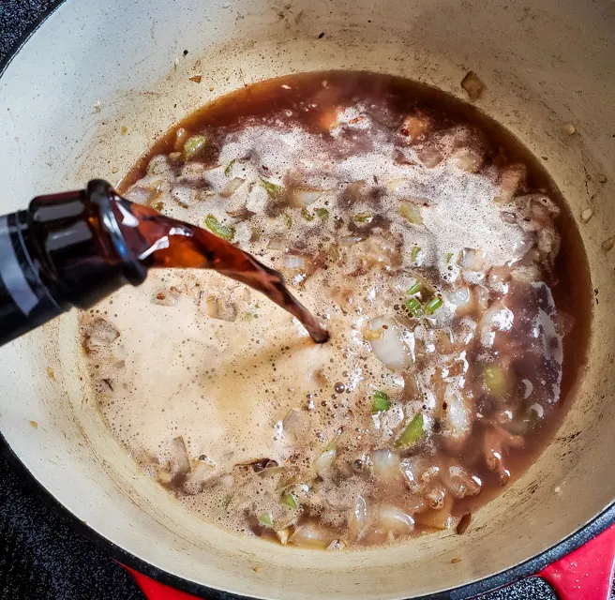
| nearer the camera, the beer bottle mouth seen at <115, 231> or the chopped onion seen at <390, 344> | The beer bottle mouth |
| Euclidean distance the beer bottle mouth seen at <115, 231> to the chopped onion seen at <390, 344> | 0.115 meters |
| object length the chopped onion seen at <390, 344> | 0.018 meters |
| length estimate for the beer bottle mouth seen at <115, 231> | 0.028 meters |
